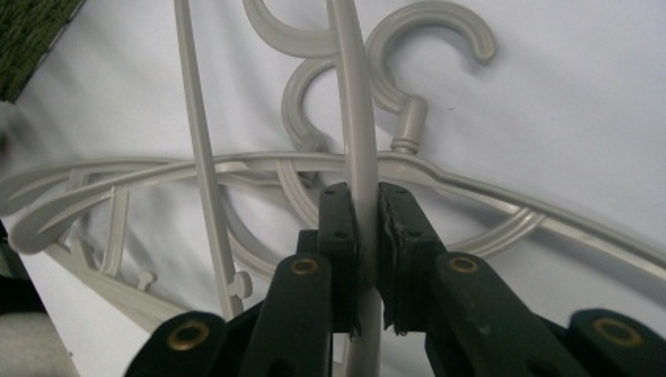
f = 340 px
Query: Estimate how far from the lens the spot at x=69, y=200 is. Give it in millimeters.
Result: 202
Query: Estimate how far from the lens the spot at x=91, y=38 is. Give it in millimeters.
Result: 264
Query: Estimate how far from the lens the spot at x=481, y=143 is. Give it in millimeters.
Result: 165
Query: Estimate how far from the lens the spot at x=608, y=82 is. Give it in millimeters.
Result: 153
